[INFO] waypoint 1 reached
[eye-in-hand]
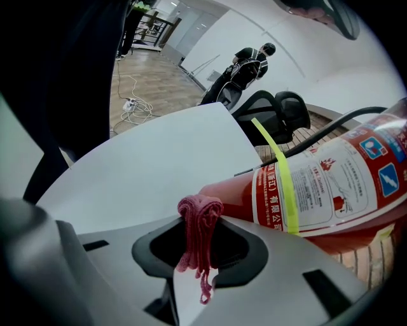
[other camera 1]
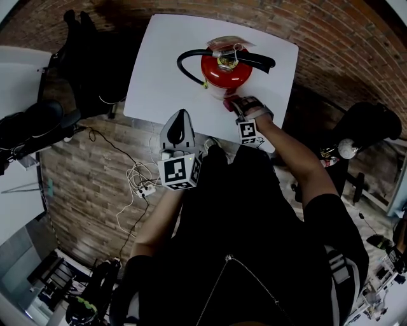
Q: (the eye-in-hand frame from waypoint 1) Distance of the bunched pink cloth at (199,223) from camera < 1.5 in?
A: nope
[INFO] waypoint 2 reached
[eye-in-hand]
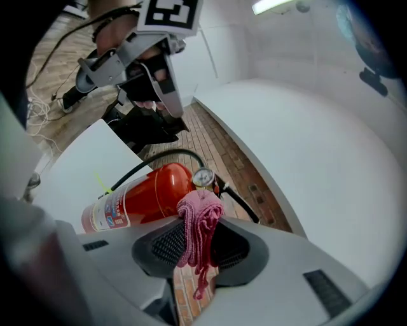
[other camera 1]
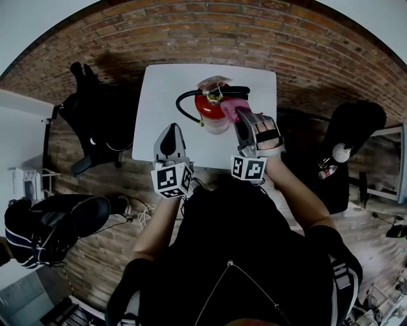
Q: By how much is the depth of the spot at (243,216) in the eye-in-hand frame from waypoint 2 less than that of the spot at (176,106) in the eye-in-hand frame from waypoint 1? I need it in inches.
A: 38.2 in
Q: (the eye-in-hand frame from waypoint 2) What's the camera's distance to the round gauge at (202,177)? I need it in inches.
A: 6.2 in
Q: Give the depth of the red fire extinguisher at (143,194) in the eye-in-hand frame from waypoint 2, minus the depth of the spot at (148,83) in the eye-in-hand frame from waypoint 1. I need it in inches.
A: -40.8 in
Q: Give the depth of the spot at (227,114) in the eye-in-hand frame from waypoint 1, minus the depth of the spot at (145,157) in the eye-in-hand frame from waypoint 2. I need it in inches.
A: -28.4 in
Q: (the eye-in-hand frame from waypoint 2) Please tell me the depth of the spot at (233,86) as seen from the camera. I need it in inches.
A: 57.3 in
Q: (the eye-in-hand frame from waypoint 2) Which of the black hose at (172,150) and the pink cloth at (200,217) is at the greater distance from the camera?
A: the black hose
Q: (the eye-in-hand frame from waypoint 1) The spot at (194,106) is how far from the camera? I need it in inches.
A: 66.1 in
